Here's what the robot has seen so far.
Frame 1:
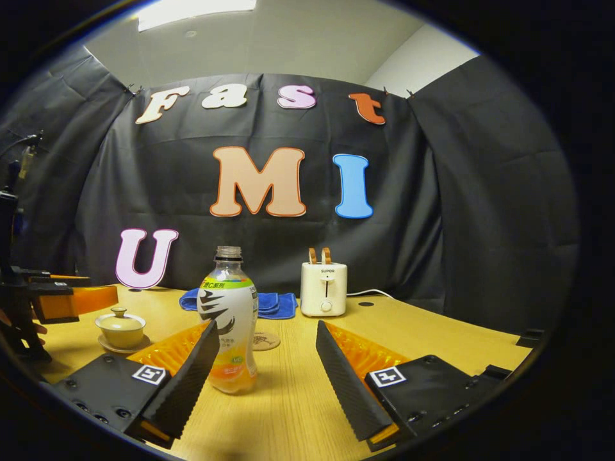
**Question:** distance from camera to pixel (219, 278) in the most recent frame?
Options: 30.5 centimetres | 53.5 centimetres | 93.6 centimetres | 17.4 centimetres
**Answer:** 17.4 centimetres

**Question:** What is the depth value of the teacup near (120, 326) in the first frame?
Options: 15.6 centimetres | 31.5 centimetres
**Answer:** 15.6 centimetres

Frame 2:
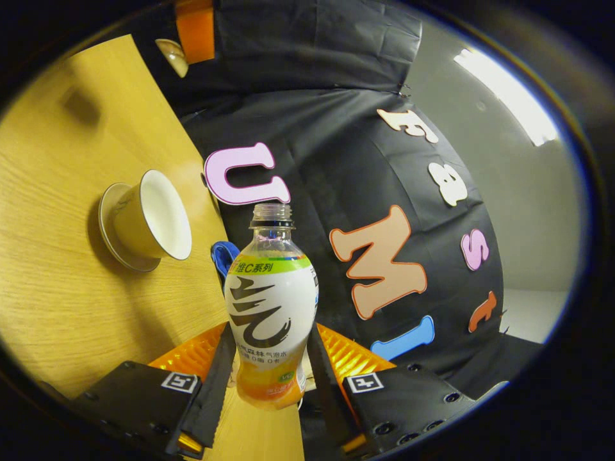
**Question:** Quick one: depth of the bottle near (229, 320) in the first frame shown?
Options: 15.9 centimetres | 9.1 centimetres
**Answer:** 15.9 centimetres

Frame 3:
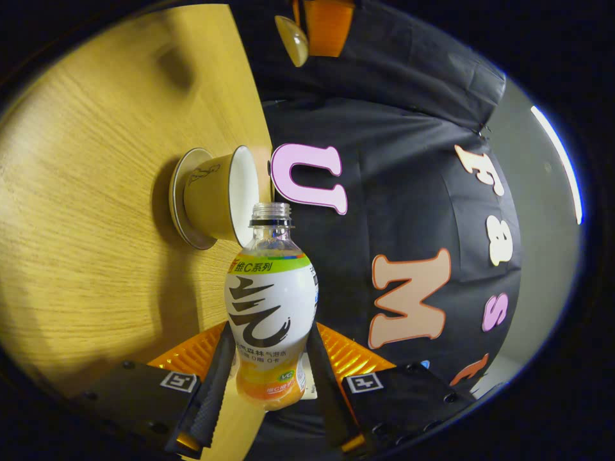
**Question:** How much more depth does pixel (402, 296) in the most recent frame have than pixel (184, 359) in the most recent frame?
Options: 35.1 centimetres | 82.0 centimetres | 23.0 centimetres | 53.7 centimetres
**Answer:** 53.7 centimetres

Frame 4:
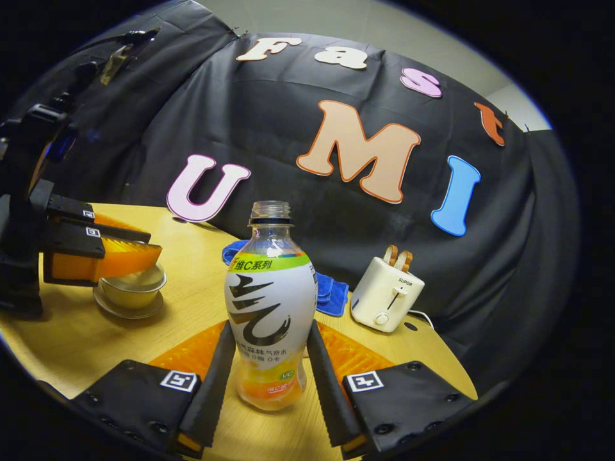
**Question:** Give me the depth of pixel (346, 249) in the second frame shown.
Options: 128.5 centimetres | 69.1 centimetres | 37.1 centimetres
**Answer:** 69.1 centimetres

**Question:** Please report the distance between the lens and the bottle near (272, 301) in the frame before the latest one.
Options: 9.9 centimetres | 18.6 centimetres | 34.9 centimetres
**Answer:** 9.9 centimetres

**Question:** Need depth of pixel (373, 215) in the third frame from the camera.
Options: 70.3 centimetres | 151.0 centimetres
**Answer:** 70.3 centimetres

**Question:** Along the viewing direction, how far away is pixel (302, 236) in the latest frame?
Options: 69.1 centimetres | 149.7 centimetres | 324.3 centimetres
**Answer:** 69.1 centimetres

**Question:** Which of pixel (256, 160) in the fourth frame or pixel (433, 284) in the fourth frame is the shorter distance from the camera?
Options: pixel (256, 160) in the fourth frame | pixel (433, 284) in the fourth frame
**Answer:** pixel (433, 284) in the fourth frame

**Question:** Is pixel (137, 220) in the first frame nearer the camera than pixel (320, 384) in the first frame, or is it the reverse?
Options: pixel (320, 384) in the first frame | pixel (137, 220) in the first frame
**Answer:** pixel (320, 384) in the first frame

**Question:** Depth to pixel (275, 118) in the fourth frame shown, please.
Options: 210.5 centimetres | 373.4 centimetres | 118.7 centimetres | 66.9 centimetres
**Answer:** 66.9 centimetres

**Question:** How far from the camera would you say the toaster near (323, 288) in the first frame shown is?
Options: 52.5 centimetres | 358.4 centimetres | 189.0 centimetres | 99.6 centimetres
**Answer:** 52.5 centimetres

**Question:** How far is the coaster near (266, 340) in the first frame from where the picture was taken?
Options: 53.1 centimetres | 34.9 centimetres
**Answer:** 34.9 centimetres

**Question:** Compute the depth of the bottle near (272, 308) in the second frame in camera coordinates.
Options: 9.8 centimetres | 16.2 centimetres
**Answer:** 9.8 centimetres

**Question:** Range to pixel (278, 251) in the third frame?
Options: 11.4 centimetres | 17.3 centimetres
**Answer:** 11.4 centimetres

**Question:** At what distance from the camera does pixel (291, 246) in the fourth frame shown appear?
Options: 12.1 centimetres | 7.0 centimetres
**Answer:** 12.1 centimetres

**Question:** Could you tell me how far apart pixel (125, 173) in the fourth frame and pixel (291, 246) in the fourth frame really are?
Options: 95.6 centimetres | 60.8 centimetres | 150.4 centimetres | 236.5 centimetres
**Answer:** 95.6 centimetres

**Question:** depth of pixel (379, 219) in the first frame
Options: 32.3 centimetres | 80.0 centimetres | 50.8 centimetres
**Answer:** 80.0 centimetres

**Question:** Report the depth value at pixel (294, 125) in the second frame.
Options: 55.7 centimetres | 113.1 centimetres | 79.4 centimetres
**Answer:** 79.4 centimetres

